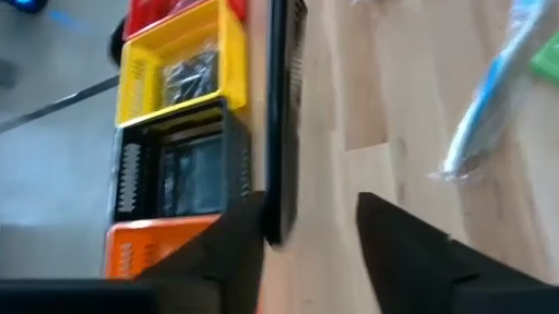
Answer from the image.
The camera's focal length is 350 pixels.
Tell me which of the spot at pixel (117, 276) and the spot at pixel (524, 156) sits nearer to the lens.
Looks like the spot at pixel (524, 156).
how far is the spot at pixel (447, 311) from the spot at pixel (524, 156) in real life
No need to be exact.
Estimated: 9 in.
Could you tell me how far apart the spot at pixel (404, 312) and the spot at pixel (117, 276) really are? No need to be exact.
The distance is about 14 in.
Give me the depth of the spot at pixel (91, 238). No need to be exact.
75 in from the camera.
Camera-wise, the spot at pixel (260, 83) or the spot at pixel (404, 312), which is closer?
It's the spot at pixel (404, 312).
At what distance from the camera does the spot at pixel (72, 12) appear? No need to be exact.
107 in.
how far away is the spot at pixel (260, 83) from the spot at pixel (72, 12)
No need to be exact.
Just about 118 in.
